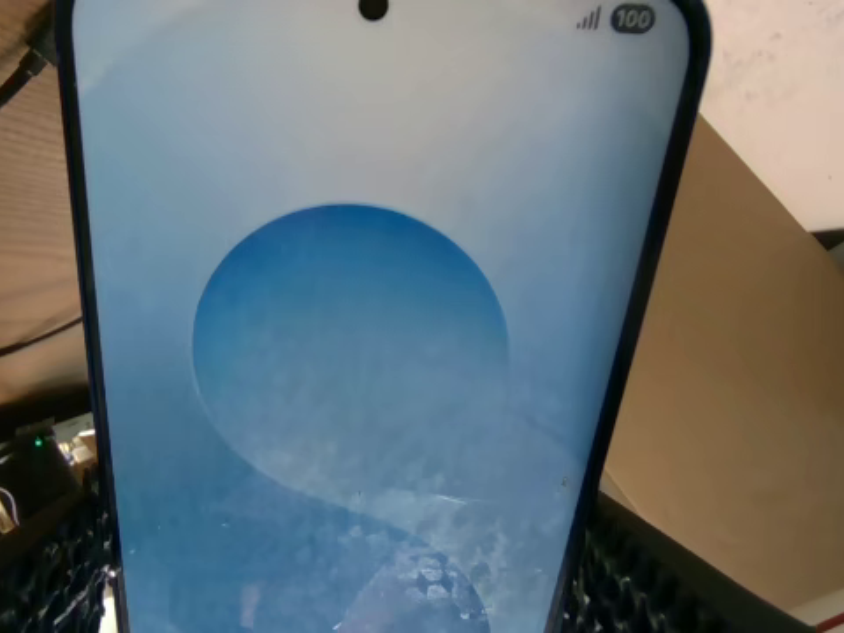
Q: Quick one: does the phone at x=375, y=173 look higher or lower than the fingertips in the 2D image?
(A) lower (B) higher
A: (B) higher
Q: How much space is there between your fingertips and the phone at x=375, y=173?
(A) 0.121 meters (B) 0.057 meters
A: (B) 0.057 meters
